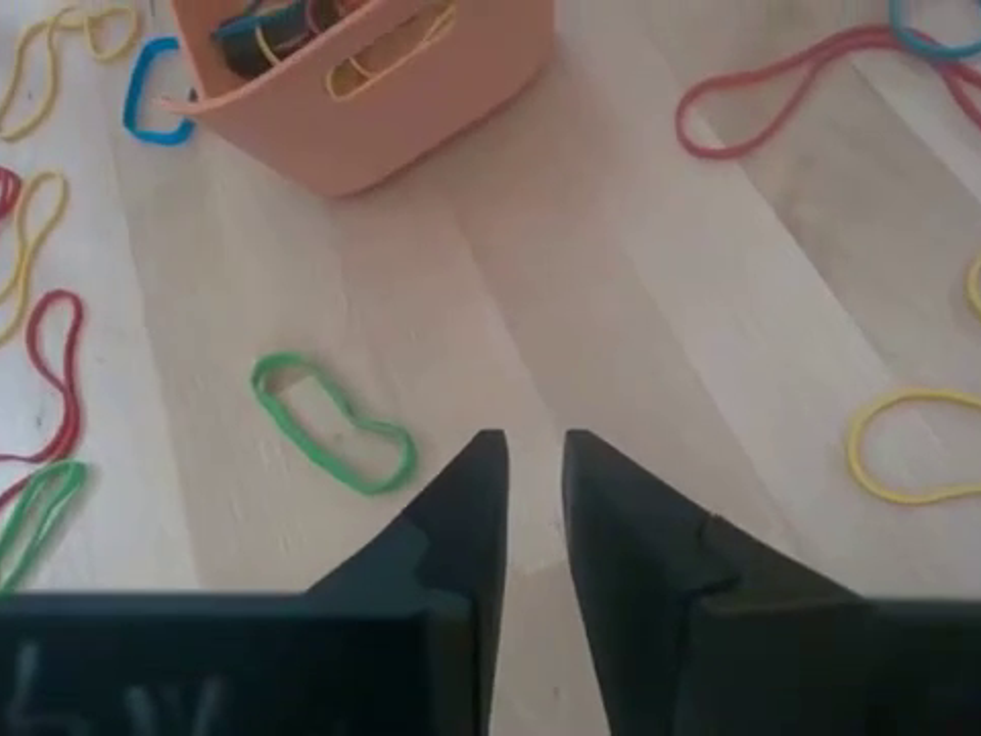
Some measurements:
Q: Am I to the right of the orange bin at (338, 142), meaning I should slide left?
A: Yes
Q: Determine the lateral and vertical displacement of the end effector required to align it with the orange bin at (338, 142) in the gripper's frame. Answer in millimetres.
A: 56 left, 47 up
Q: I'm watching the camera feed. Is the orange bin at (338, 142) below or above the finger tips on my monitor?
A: Above
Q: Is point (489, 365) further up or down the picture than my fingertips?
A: Up
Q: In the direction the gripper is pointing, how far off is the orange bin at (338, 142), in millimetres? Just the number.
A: 146
